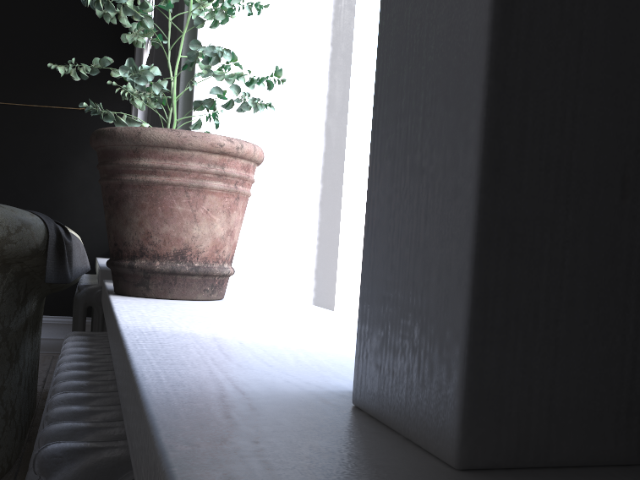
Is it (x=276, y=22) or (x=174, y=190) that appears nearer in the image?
(x=174, y=190)

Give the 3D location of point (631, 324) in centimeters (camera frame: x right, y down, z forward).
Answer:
(19, 5, 44)

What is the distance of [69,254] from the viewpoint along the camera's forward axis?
311 cm

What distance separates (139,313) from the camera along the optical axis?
1.23 m

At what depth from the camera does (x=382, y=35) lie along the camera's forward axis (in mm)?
573

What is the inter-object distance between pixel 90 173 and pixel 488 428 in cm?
670

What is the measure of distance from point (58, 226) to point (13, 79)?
4.01 m

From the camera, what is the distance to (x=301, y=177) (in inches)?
84.1

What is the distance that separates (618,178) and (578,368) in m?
0.11

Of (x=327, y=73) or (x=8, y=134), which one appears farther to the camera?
(x=8, y=134)

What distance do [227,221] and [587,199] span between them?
1219 millimetres

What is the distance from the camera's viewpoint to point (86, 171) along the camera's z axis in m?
6.73

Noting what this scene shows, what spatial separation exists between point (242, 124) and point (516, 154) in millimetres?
1718

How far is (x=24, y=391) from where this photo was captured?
3517mm

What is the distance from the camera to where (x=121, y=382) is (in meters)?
0.83

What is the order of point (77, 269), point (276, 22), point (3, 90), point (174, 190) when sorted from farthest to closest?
point (3, 90)
point (77, 269)
point (276, 22)
point (174, 190)

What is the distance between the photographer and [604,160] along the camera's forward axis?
0.44 metres

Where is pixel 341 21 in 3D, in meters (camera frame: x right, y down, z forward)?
(0.06, -0.62, 2.17)

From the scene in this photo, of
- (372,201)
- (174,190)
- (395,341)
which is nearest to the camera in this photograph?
(395,341)

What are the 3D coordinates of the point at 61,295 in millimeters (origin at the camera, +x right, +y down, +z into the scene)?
(-2272, 490, 6665)

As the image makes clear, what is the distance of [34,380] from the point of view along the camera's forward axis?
13.4 feet

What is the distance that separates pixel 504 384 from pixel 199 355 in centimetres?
44

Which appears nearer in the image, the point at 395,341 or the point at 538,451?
the point at 538,451
